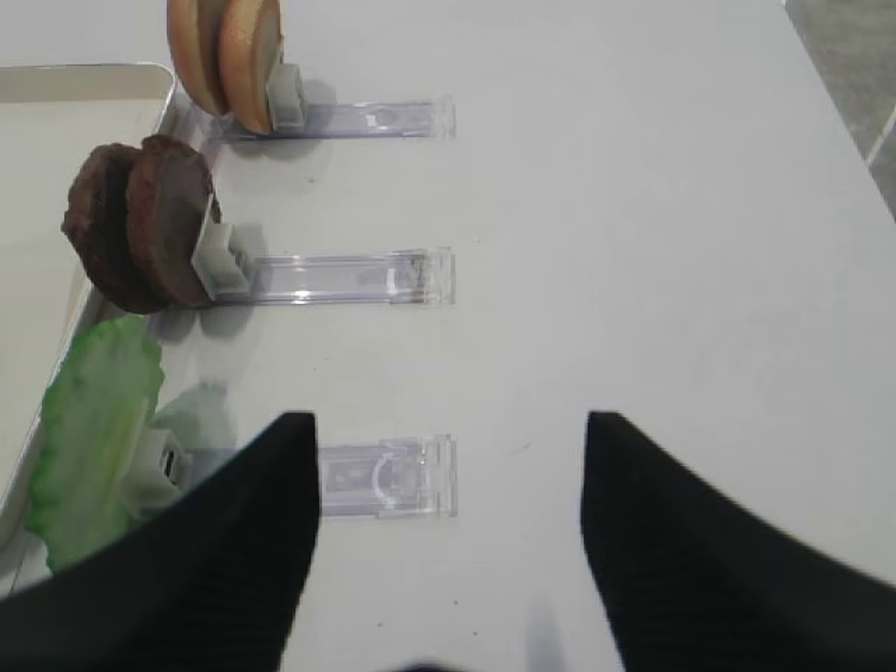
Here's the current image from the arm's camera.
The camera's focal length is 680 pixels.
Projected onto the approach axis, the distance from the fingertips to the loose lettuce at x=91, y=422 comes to 11 cm.
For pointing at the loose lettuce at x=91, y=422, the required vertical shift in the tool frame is down.
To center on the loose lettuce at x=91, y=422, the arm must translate left.
